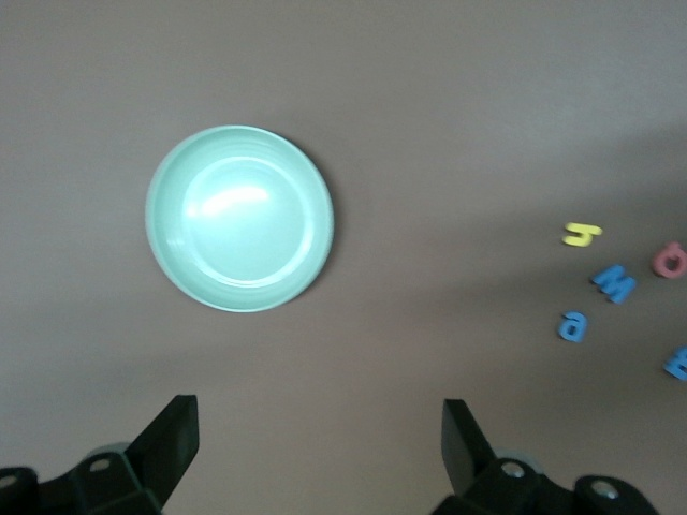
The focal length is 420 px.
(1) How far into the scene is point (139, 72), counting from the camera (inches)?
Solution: 17.7 inches or so.
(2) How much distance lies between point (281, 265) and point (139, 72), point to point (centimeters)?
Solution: Approximately 26.1 centimeters.
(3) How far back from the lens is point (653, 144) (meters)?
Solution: Around 0.440 meters.
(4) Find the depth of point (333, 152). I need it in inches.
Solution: Point (333, 152) sits about 17.9 inches away.
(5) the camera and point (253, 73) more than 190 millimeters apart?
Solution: yes
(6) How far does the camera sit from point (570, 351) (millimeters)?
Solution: Point (570, 351) sits about 478 millimeters away.
